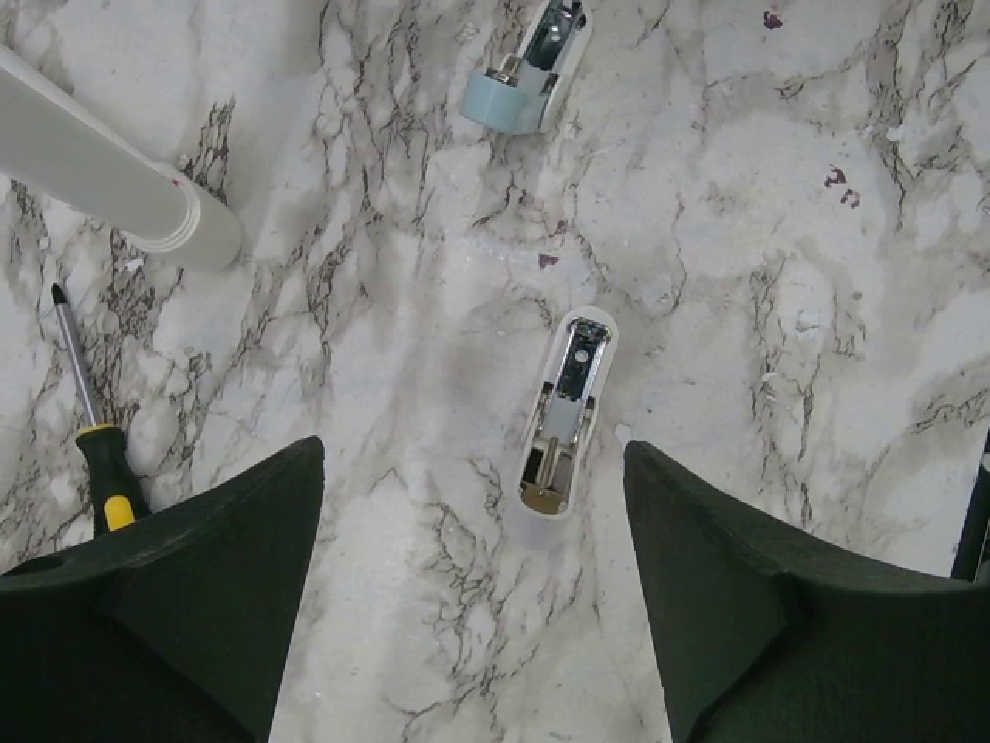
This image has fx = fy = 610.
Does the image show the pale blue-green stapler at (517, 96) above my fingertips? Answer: Yes.
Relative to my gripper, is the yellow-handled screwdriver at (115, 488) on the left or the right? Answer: left
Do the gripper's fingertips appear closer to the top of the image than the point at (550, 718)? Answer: Yes.
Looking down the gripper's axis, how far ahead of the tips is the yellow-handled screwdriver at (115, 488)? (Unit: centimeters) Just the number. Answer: 5.3
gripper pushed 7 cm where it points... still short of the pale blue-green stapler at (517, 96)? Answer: Yes.
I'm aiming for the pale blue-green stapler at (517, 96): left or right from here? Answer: right
